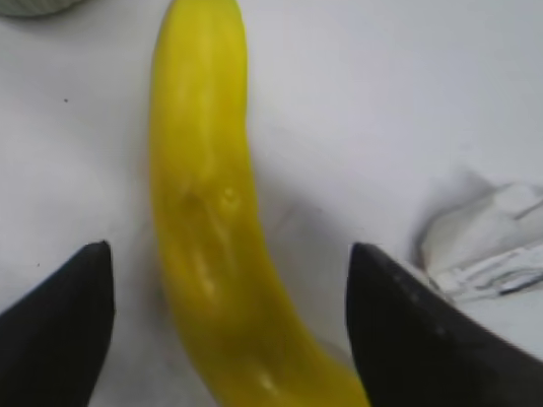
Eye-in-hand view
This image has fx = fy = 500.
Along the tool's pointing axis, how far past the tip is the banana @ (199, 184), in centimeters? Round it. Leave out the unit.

3

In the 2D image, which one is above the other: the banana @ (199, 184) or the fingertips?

the banana @ (199, 184)

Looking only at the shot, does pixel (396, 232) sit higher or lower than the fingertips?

higher

